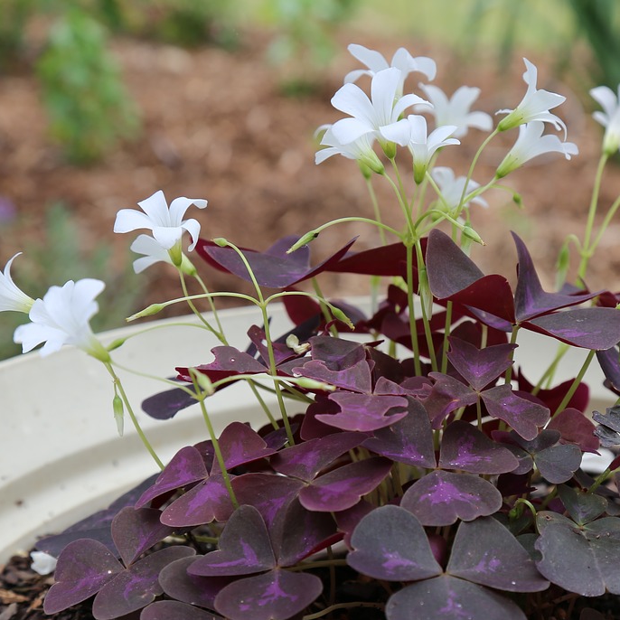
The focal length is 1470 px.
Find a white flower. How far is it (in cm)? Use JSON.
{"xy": [373, 109], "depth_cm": 48.0}
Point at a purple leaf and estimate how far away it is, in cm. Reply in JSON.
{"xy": [456, 616], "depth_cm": 45.3}
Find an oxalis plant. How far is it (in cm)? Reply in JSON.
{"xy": [394, 457], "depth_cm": 47.6}
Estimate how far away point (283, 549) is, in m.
0.479
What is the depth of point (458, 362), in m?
0.502
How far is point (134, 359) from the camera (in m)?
0.644
